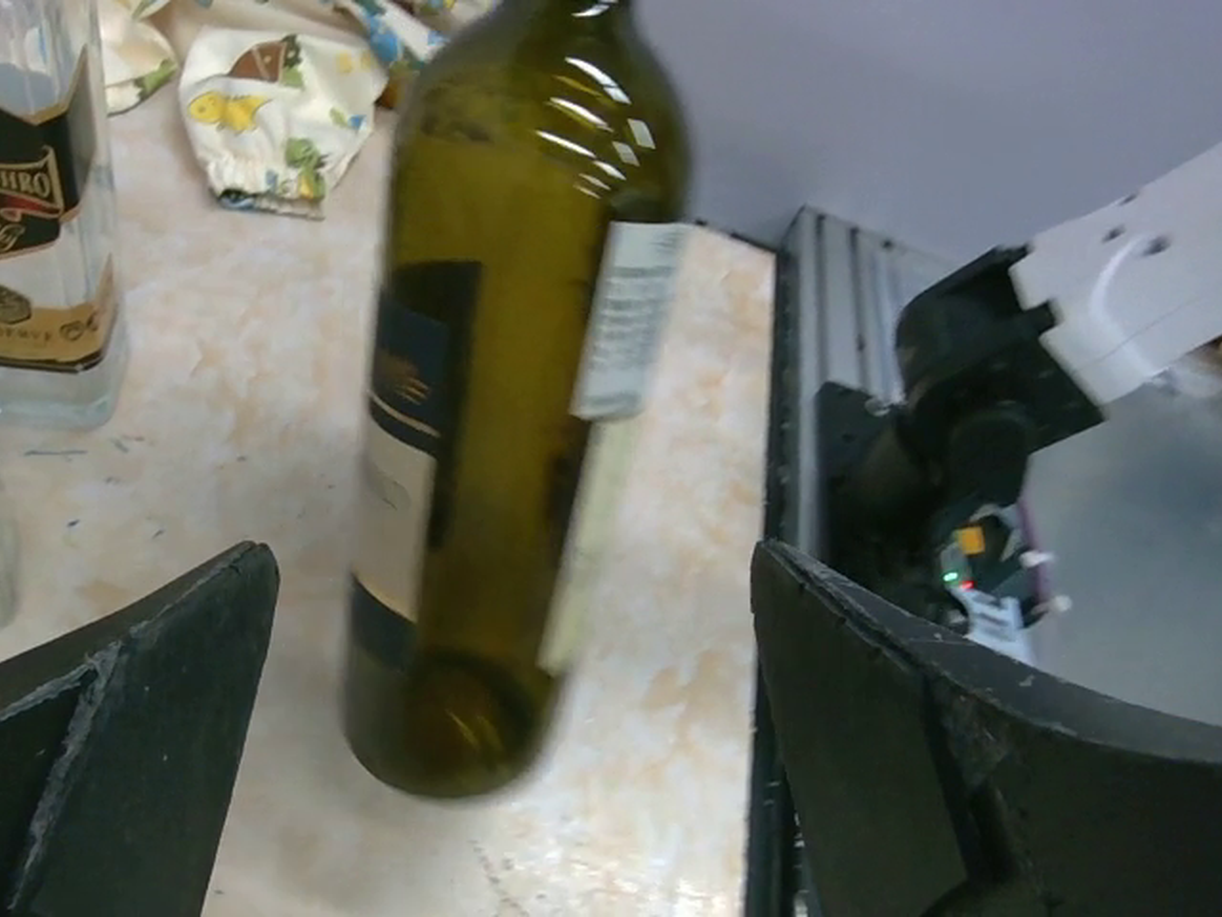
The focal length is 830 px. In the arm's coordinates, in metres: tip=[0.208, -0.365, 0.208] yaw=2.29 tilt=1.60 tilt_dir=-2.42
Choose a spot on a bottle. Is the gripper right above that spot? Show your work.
Bottle: at (539, 170)
Spot straight below the gripper: (429, 793)
Offset right in the image ≈ -0.002 m
Offset up in the image ≈ 0.071 m
Image right, in the arm's axes = (cos(yaw), sin(yaw)) = (cos(2.29), sin(2.29)) = (-0.659, 0.752)
Image up, in the arm's axes = (-sin(yaw), cos(yaw)) = (-0.752, -0.659)
Move = offset right · image right + offset up · image up = -0.002 · (-0.659, 0.752) + 0.071 · (-0.752, -0.659) = (-0.052, -0.048) m
Goal = tip + move = (0.208, -0.365) + (-0.052, -0.048) = (0.156, -0.413) m
Distance to move = √((-0.052)² + (-0.048)²) = 0.071 m
Lined up (within 0.02 m)? 0.071 ≥ 0.02, so no
